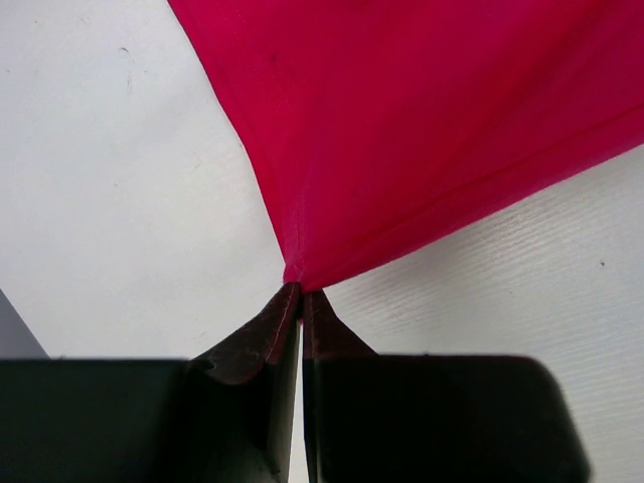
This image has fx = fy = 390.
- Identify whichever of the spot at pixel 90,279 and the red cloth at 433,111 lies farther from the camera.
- The spot at pixel 90,279 is further away.
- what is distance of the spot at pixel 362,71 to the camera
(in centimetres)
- Maybe 17.0 centimetres.
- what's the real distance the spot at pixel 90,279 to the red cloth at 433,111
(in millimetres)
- About 232 millimetres, straight-line.
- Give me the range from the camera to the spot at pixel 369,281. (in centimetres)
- I'd estimate 20.3 centimetres.
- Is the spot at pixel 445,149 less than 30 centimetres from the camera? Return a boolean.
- true
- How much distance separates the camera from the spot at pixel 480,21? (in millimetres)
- Estimated at 152 millimetres.
